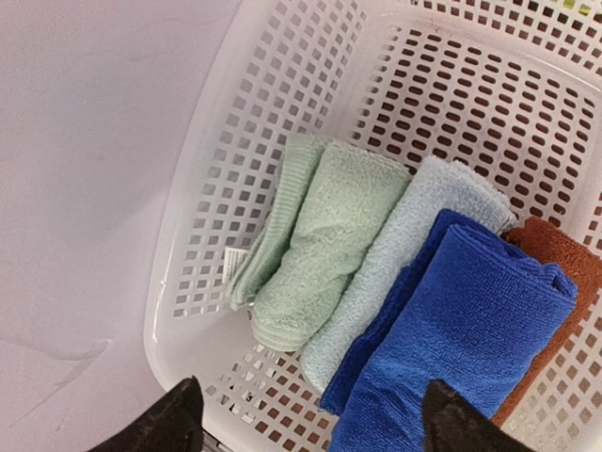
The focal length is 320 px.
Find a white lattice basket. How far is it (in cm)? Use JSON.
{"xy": [490, 85], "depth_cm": 18.2}
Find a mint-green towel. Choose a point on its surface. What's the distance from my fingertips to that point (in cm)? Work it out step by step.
Where the fingertips would meet: pixel (312, 399), depth ≈ 9.3 cm
Mint-green towel: pixel (356, 187), depth ≈ 17.0 cm
Forward = object depth - fingertip depth = 17.0 - 9.3 = 7.7 cm
Right of the fingertips ≈ 2.5 cm
Down from the fingertips ≈ -7.9 cm
Distance = √(forward² + right² + down²) = √(7.7² + 2.5² + (-7.9)²) = 11.3 cm
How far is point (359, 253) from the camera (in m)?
0.181
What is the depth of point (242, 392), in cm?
19.3
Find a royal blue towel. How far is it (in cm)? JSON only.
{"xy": [335, 395], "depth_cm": 18.0}
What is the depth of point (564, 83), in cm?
15.7
